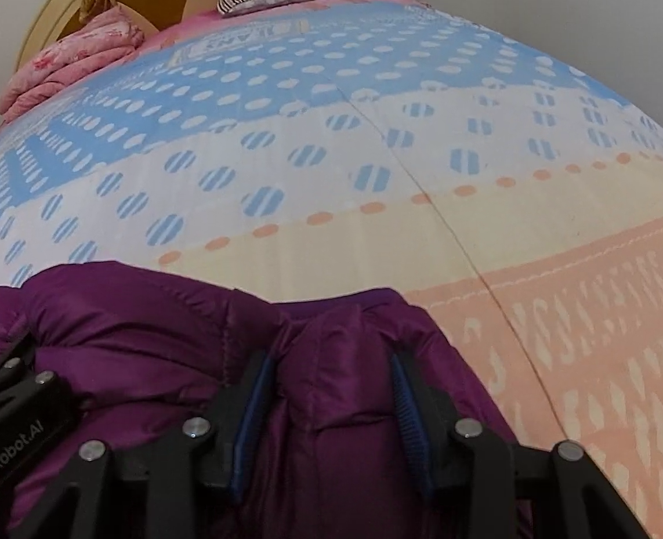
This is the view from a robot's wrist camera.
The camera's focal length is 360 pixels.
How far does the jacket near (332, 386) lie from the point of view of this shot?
97 millimeters

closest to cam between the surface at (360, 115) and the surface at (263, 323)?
The surface at (263, 323)

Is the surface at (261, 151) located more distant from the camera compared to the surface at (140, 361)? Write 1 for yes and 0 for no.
1

